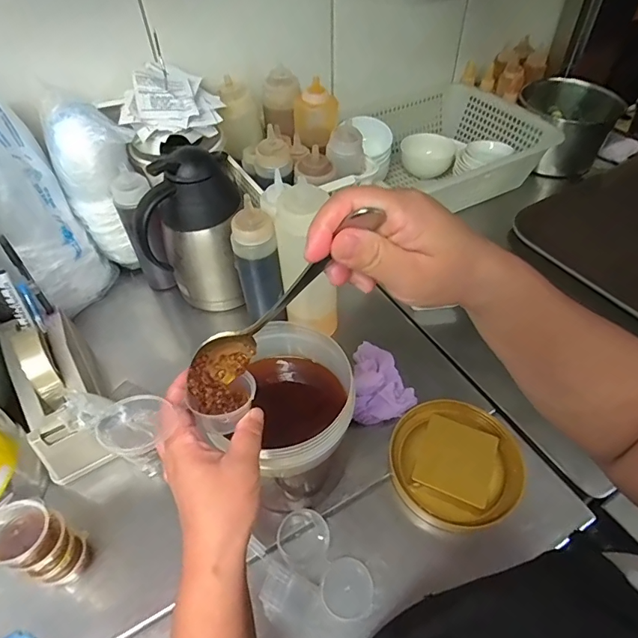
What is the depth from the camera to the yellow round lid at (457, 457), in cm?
48.8
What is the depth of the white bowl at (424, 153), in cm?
90.0
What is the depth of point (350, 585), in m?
0.415
